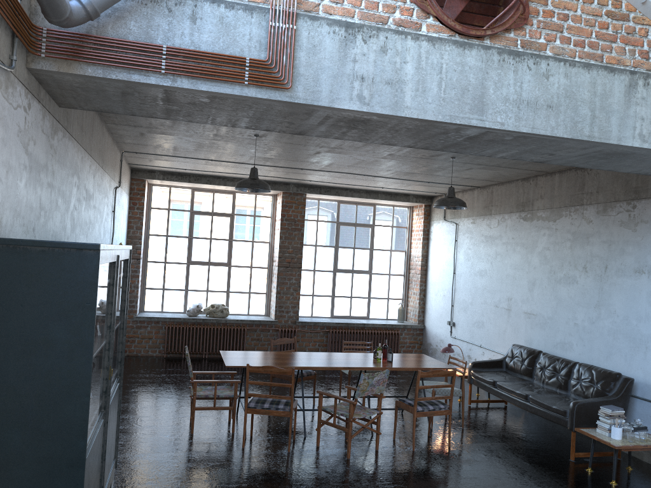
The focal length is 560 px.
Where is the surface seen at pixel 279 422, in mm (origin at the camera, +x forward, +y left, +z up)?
(7723, 631, -2443)

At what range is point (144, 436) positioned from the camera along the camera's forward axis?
6.82 metres

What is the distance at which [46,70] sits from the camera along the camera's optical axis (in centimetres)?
374

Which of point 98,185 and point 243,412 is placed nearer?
point 98,185

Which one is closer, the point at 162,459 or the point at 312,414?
the point at 162,459

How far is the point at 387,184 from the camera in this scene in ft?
38.8

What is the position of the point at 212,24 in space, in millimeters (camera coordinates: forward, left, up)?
(4010, 807, 1562)

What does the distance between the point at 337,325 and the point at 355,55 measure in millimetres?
9142

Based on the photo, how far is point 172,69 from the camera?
3915 millimetres

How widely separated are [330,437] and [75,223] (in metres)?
4.00

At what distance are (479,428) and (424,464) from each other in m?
1.88

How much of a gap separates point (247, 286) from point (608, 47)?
9.64 metres

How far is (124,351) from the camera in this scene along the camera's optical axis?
555cm

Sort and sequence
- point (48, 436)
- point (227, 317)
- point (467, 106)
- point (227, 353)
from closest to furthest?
point (48, 436), point (467, 106), point (227, 353), point (227, 317)

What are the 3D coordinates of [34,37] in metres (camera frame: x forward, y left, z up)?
(3.67, 1.89, 1.35)

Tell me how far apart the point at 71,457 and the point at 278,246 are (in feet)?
30.9

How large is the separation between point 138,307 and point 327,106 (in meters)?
9.37

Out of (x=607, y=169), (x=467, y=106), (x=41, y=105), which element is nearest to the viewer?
(x=41, y=105)

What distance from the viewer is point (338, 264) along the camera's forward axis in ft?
45.0

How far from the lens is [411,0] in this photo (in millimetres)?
4512

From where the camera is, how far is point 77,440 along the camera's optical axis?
3.27m

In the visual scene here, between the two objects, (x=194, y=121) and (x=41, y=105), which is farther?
(x=194, y=121)

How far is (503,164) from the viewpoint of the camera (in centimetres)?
876
